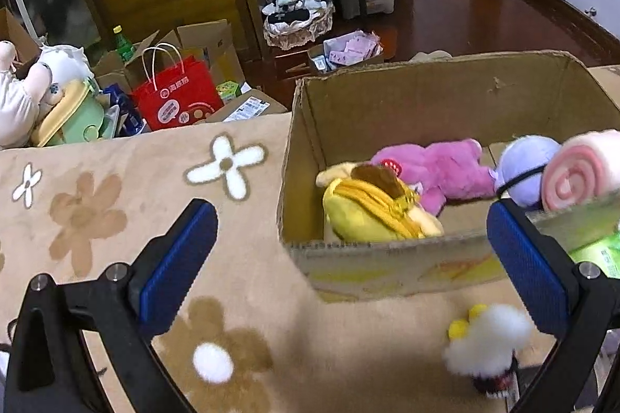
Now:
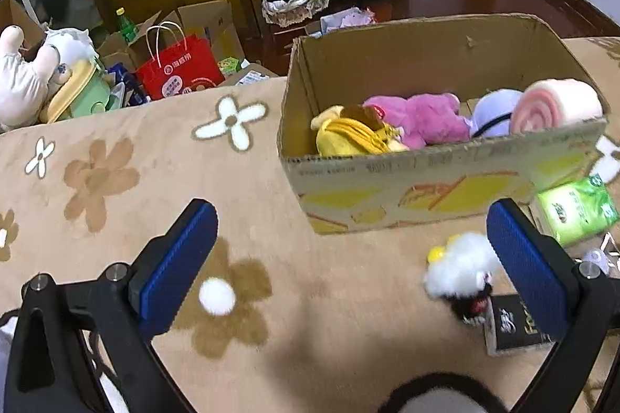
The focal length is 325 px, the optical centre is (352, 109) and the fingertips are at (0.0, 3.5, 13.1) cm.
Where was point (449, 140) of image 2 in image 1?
[472, 196]
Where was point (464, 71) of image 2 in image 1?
[489, 115]
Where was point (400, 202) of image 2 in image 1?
[421, 276]
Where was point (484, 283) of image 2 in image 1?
[511, 360]
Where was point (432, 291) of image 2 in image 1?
[453, 368]
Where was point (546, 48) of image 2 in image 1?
[581, 89]
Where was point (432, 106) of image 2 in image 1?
[455, 159]
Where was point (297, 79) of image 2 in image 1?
[300, 131]
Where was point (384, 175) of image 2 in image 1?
[405, 257]
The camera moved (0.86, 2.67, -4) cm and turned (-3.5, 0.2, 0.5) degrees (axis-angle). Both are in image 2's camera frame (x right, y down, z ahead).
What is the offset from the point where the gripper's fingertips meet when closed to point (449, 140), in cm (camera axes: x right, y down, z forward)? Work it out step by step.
Match in image 1: (472, 196)
Lens distortion: too large to triangulate
Estimated depth ~ 30.0 cm
Right of the camera ~ 9.3 cm
Down from the camera ~ 3.0 cm
From the fingertips = (right, down, depth) - fingertips = (9.3, 3.0, 30.0) - (0.0, 3.5, 13.1) = (9.3, -0.5, 16.9) cm
Is that point where the fingertips would close? no
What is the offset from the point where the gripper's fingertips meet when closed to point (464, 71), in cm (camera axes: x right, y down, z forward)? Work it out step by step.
Match in image 1: (489, 115)
Lens distortion: too large to triangulate
Estimated depth ~ 32.3 cm
Right of the camera ~ 11.7 cm
Down from the camera ~ -4.0 cm
From the fingertips = (right, down, depth) - fingertips = (11.7, -4.0, 32.3) - (0.0, 3.5, 13.1) = (11.7, -7.5, 19.2) cm
Is that point where the fingertips would close? no
